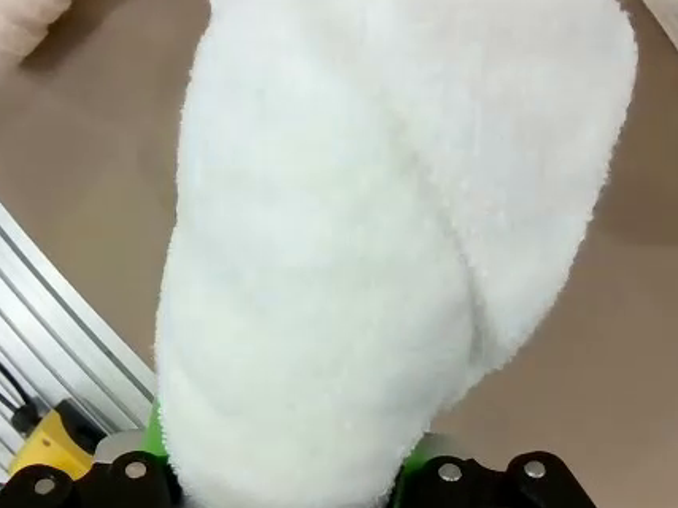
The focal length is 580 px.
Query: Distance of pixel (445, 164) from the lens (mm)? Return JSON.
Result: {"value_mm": 81}
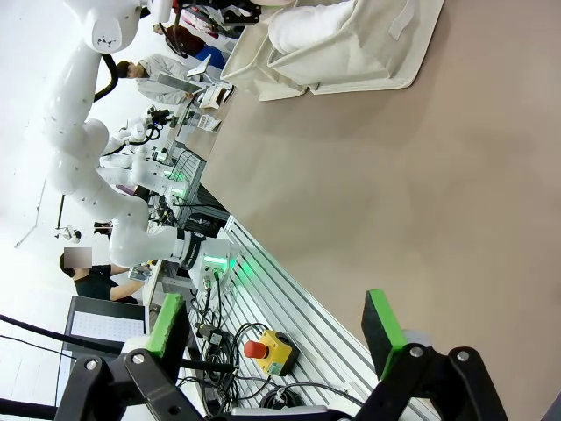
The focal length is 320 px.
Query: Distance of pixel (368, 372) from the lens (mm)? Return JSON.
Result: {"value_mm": 479}
